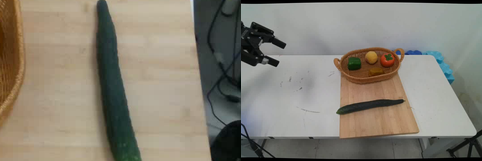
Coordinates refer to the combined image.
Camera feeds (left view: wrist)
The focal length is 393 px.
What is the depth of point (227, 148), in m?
1.107
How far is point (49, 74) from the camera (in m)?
0.641
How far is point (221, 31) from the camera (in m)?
1.476
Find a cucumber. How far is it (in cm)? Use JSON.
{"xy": [118, 91], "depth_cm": 59.3}
